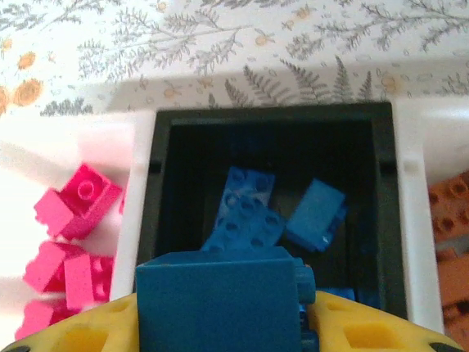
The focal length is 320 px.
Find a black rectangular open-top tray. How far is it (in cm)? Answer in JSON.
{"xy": [270, 115], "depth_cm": 16.2}
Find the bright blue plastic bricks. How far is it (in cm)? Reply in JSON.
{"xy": [245, 213], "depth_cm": 18.3}
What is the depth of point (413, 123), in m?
0.146
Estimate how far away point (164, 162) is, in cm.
16.6
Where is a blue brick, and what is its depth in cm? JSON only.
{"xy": [214, 299], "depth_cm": 7.3}
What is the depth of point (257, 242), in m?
0.178
